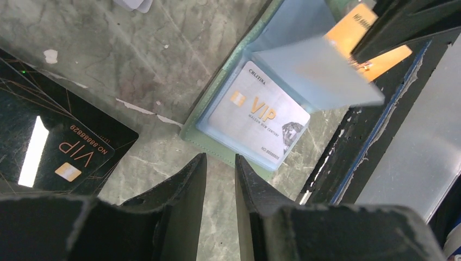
- The sage-green card holder at (x=295, y=20) closer than 300 mm to the fingertips?
- yep
